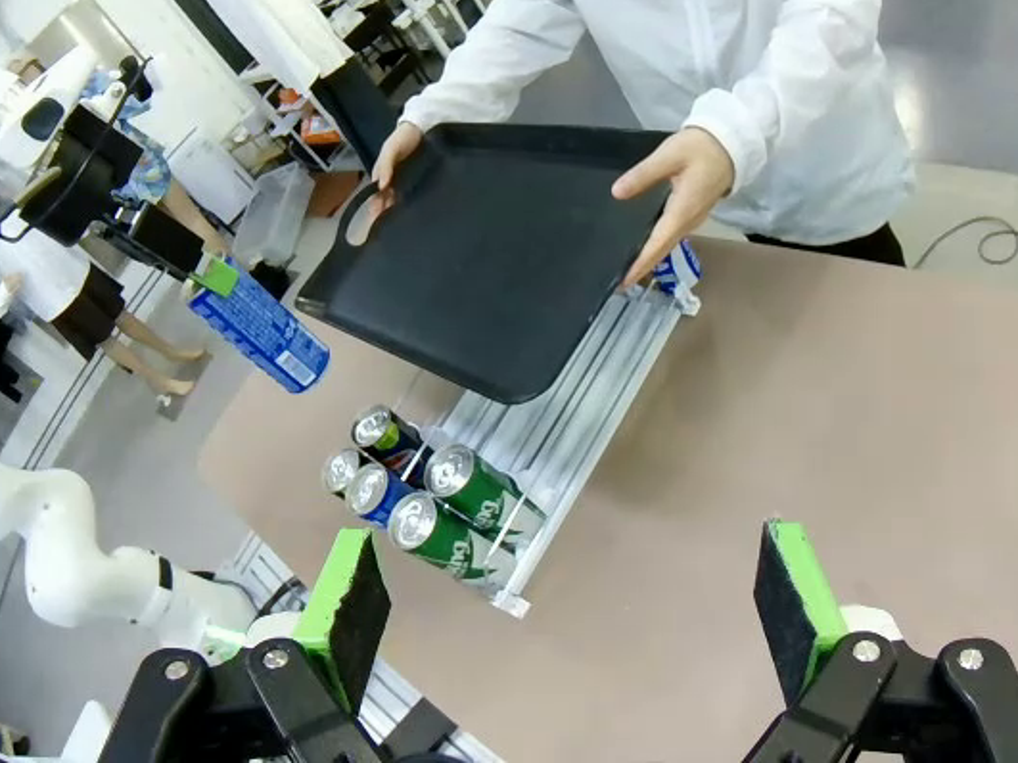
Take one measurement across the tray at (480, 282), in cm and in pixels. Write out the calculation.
True span ≈ 26.3 cm
Edge pixels: (418, 365), (549, 126)
Apparent span = √((549 − 418)² + (365 − 126)²) = 273 px
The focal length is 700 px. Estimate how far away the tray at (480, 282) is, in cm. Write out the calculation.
Distance from the camera = focal length × true span ÷ apparent span = 700 × 26.3 ÷ 273 = 67.4 cm
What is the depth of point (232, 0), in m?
1.953
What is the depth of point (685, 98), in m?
0.759
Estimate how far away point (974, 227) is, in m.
1.666
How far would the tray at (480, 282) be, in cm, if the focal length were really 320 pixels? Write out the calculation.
Distance from the camera = focal length × true span ÷ apparent span = 320 × 26.3 ÷ 273 = 30.8 cm
